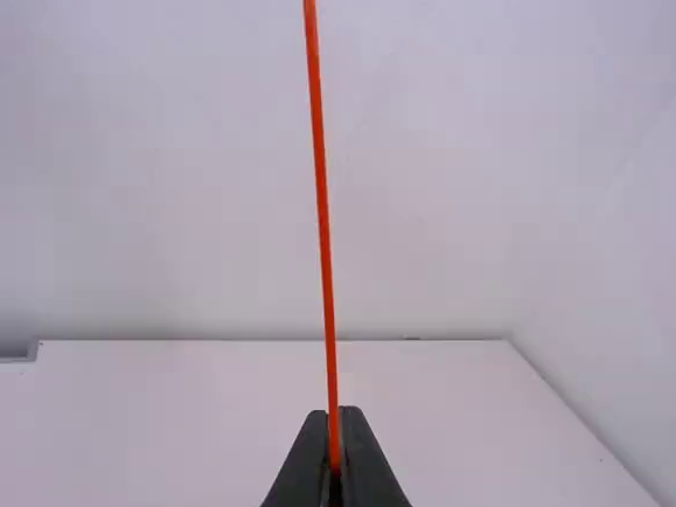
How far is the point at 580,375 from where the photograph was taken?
0.770m

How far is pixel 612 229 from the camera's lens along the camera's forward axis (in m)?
0.751

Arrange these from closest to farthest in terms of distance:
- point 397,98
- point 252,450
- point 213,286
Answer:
point 252,450, point 397,98, point 213,286

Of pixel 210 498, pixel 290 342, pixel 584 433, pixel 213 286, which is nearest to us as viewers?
pixel 210 498

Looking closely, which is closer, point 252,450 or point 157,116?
point 157,116

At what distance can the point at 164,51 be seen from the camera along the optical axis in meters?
0.403

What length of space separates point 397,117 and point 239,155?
187 millimetres

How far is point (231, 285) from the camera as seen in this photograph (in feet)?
1.867

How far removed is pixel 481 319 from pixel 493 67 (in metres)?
0.453

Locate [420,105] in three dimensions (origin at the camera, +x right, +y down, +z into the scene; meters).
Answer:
(0.096, -0.171, 0.537)

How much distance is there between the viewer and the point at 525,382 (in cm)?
78.0

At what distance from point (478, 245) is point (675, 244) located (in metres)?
0.282

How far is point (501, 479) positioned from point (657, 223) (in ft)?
1.486

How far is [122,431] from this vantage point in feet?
1.407

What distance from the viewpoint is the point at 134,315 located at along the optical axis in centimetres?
53.6

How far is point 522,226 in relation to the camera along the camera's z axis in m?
0.733

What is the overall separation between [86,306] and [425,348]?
1.637 feet

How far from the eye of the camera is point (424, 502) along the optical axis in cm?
48.8

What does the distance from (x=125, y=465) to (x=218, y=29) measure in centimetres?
40.0

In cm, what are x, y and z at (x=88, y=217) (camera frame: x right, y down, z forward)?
(-24.9, -3.5, 45.4)

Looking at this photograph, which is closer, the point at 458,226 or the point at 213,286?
the point at 213,286

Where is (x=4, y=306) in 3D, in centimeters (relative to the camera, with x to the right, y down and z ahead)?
(-34.6, 5.5, 46.7)

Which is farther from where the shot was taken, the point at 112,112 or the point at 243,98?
the point at 243,98
